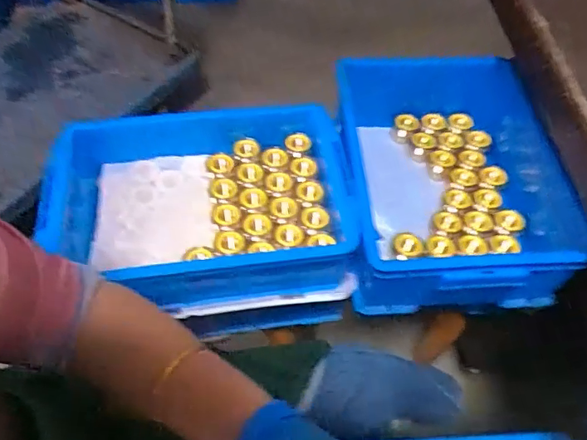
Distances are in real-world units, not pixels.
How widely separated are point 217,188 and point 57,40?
104.8 cm

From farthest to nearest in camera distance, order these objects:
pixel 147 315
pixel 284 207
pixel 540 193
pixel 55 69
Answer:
pixel 55 69 > pixel 540 193 > pixel 284 207 > pixel 147 315

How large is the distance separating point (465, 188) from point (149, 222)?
0.43 meters

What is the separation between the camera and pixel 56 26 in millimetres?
1405

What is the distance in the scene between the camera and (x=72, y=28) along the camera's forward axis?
4.615ft

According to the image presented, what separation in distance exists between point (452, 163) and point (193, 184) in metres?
0.37

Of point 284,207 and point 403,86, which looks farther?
point 403,86

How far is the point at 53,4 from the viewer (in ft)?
4.85

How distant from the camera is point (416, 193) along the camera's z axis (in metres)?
0.72

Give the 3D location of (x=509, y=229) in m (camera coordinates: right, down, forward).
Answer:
(0.283, 0.013, 0.630)

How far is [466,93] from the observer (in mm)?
703

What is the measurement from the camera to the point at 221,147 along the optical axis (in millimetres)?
667

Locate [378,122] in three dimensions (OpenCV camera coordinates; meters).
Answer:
(0.135, -0.156, 0.766)

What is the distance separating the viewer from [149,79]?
139.8 centimetres

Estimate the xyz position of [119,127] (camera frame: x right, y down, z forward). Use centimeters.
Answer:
(-22.8, -12.1, 62.7)

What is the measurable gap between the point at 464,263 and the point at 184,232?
33.6cm

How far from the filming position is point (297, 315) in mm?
691

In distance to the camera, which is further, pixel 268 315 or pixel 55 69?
pixel 55 69

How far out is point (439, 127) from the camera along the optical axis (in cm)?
73.1

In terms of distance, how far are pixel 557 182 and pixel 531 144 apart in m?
0.07

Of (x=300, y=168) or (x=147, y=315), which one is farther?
(x=300, y=168)

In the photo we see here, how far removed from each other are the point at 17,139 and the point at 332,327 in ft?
3.27

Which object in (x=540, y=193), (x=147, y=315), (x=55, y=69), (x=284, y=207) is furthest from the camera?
(x=55, y=69)
